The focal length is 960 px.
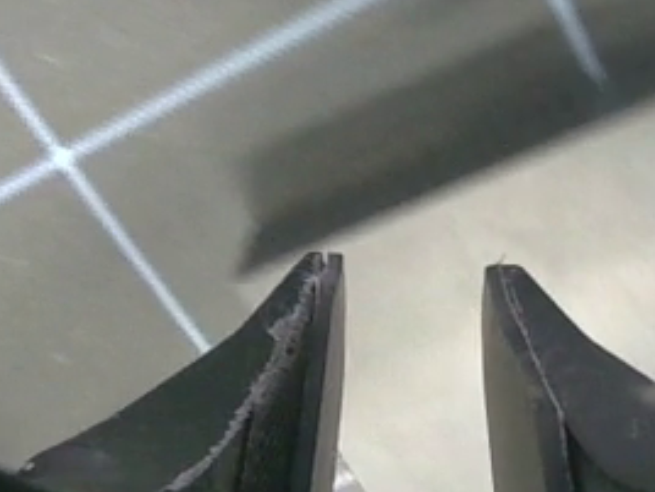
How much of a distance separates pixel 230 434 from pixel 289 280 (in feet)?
0.191

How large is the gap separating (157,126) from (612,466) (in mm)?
153

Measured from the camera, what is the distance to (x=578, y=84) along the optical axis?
0.628 ft

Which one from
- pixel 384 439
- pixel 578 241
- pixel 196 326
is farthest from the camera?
pixel 196 326

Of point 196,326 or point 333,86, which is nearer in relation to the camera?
point 333,86

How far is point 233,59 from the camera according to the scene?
0.197m

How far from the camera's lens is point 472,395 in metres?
0.199

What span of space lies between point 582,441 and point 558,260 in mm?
107

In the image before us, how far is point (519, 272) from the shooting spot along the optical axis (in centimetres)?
14.1

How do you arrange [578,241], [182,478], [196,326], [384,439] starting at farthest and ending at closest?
[196,326] > [384,439] > [578,241] > [182,478]

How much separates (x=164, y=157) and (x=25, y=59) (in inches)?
1.35

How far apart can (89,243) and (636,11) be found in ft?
0.421

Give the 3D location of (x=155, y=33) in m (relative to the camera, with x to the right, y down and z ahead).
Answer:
(-0.035, -0.043, 0.196)

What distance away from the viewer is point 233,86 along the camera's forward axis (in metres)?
0.200

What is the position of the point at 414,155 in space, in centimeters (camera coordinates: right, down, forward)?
(1.9, -1.9, 20.3)

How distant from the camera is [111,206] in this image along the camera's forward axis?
0.709ft

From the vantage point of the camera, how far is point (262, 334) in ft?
0.380

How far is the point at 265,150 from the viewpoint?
20.6 cm

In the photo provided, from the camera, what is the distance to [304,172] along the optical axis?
207 mm

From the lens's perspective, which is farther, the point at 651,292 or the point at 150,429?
the point at 651,292

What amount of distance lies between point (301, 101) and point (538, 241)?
5.7 centimetres

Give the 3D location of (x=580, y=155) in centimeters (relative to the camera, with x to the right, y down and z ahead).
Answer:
(4.7, -1.7, 17.2)
